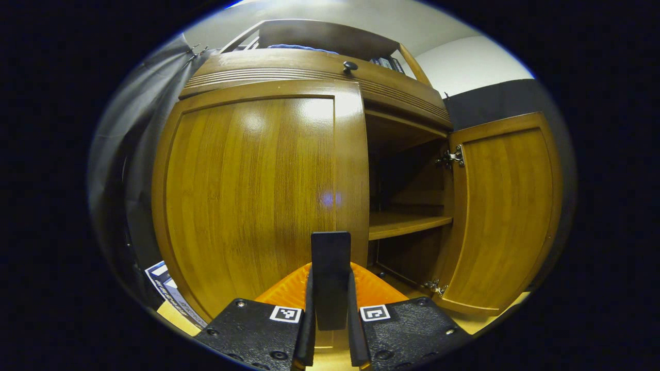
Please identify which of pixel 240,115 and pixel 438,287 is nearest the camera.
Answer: pixel 240,115
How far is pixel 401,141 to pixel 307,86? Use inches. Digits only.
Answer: 11.1
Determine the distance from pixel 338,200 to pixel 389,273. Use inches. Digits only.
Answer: 20.8
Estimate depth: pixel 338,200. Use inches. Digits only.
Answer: 5.8
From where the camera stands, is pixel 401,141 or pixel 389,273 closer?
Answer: pixel 401,141
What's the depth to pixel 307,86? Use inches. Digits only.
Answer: 6.4
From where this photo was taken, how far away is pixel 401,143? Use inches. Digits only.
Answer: 14.6
